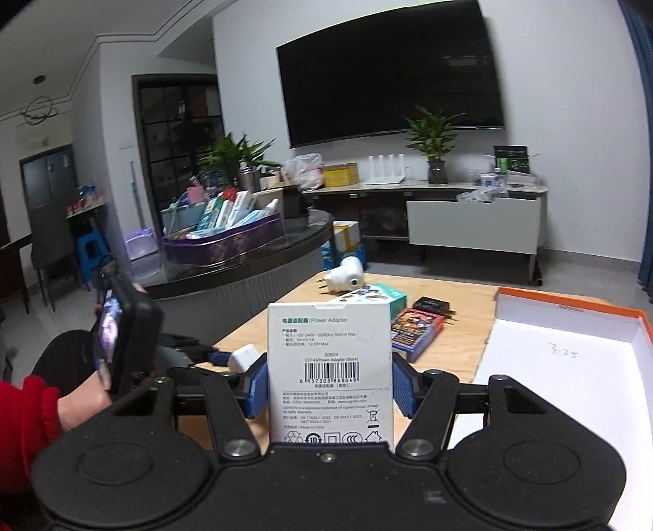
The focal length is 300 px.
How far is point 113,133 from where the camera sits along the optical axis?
7.057 feet

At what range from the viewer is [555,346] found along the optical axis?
29.9 cm

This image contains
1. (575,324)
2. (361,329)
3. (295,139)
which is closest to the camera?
(361,329)

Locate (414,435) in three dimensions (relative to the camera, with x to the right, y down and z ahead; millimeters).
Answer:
(20, 34, 63)

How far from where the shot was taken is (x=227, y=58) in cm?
195.6

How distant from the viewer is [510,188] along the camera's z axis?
45.42 inches

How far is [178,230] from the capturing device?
0.768m

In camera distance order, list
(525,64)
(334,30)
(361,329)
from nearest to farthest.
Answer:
(361,329) → (525,64) → (334,30)

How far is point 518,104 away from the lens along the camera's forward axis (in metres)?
1.158

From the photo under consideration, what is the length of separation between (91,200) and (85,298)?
1094mm

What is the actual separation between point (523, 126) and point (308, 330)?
5.683 feet

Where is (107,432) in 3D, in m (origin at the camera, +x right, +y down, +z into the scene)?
(-0.051, 0.034, 0.051)

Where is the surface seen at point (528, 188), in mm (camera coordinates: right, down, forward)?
(921, -458, 1131)

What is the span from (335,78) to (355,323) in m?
1.960

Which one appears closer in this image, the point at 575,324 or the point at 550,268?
the point at 575,324

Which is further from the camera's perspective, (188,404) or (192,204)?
(192,204)

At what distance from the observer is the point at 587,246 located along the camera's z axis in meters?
1.252

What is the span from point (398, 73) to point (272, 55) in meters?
1.033

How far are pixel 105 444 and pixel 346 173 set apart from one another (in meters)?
1.797

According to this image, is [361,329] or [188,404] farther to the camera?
[361,329]

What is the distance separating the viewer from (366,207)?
5.191 feet

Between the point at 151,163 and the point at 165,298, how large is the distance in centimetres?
298.1

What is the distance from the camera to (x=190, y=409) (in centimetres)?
8.6
